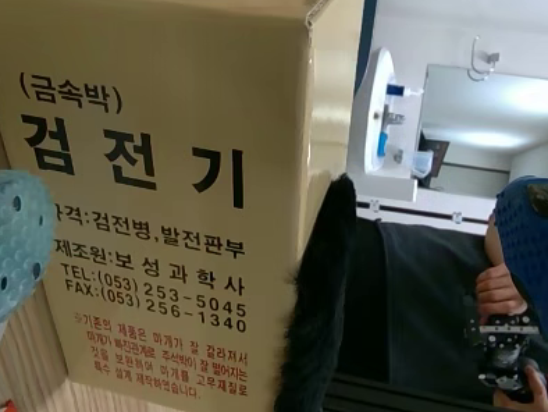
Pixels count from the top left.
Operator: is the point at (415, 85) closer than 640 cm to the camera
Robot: Yes.
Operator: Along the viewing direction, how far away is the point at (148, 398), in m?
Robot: 0.240
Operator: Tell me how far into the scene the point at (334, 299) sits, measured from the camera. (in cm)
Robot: 19.7
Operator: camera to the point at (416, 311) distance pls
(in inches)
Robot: 41.4
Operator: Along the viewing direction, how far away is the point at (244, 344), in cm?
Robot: 19.9
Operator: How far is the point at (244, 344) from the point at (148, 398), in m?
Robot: 0.067
